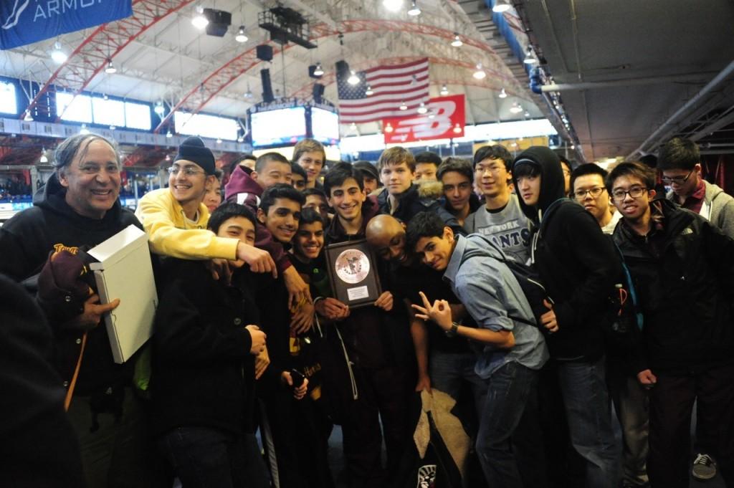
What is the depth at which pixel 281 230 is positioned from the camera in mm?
2891

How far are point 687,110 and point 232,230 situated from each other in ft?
26.1

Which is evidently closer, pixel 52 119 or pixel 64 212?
pixel 64 212

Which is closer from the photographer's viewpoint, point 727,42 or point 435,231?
point 435,231

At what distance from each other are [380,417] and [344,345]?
825 mm

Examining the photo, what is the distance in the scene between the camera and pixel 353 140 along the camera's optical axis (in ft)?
102

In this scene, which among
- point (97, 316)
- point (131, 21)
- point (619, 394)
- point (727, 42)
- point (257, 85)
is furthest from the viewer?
point (257, 85)

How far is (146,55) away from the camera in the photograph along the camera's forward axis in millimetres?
21156

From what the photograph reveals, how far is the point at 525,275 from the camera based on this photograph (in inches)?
108

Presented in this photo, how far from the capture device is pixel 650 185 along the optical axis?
8.82 feet

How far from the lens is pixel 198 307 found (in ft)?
7.14

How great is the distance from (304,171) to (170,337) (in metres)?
2.10

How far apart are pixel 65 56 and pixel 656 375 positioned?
17.3 metres

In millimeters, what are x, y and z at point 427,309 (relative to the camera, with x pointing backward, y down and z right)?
(-2586, 341, 313)

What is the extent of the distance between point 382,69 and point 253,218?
51.1 feet

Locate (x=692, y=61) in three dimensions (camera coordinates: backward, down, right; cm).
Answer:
(-613, -223, 398)

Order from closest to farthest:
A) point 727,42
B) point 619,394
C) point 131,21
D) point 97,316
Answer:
point 97,316 < point 619,394 < point 727,42 < point 131,21

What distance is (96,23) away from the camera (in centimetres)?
502

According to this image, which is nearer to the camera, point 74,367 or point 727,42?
point 74,367

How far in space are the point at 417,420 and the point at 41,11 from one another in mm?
5586

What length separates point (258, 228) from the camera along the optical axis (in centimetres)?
274

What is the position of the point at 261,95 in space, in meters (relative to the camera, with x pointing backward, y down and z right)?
(-28.14, -8.34, -5.94)

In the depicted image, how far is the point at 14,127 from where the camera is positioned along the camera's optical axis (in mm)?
17156
